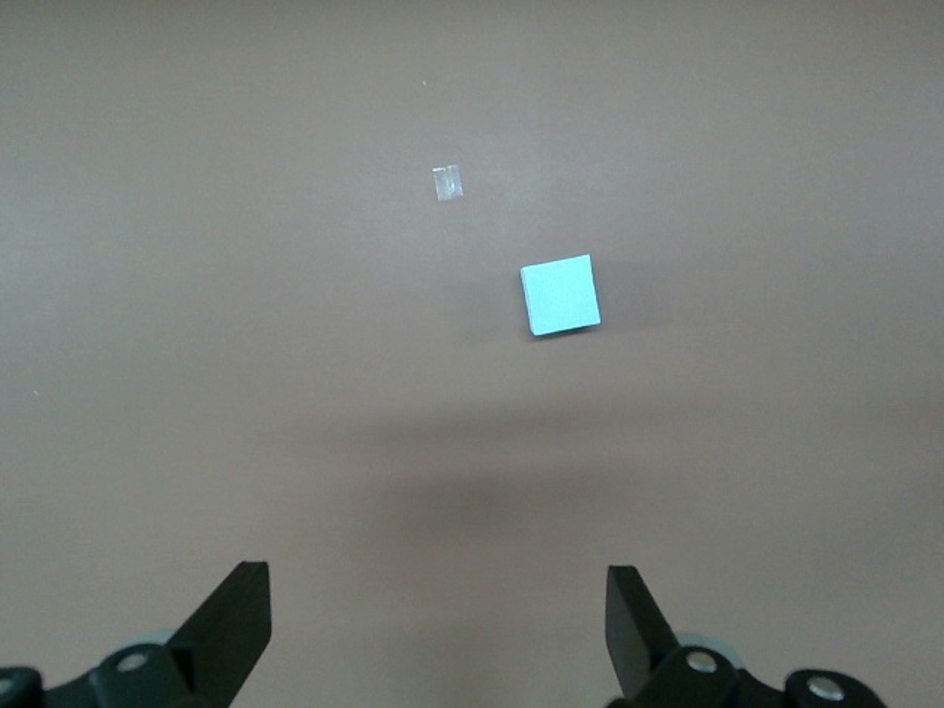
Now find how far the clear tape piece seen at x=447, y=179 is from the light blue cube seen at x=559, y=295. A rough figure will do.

Somewhere around 0.15 m.

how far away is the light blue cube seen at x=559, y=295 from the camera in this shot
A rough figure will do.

Around 0.53 m.

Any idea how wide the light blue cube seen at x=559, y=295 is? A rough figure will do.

Something like 0.06 m.

